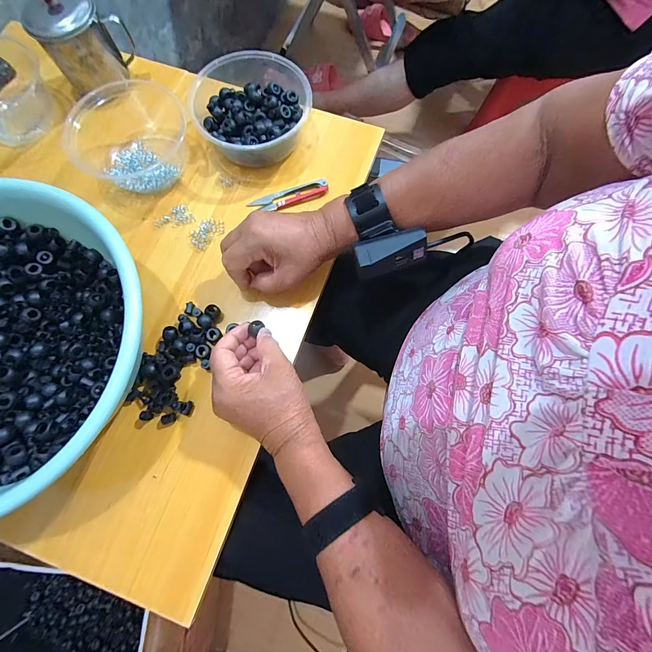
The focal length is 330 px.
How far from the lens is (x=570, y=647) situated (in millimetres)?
131

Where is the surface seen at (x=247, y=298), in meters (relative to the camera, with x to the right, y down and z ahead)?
(-0.090, -0.031, 0.376)

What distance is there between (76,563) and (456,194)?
49.3 cm

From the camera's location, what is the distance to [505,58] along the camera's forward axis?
743 millimetres

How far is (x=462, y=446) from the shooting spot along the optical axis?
21.9 cm

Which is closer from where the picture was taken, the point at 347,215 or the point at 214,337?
the point at 347,215

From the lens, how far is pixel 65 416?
308 mm

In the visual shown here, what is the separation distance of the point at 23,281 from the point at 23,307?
2.7cm

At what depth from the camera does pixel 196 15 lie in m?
0.798

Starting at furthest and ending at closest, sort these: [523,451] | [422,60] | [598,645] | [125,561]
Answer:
[422,60] → [125,561] → [523,451] → [598,645]

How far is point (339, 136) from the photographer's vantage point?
0.451 m

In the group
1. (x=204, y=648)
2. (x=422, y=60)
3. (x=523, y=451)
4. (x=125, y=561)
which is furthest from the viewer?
(x=422, y=60)

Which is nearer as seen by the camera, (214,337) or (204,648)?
(214,337)

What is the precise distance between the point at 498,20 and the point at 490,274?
2.705 ft

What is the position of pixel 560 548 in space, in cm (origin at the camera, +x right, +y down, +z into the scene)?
(10.1, 9.6, 14.2)

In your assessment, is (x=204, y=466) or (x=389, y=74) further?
(x=389, y=74)

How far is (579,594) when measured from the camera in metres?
0.133

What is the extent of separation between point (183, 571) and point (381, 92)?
1.069 metres

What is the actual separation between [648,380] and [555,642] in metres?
0.115

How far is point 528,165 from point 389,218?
120 mm

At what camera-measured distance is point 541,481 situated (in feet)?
0.523

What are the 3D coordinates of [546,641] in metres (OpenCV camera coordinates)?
(0.092, 0.131, 0.137)

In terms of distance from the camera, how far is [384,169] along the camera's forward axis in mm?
682
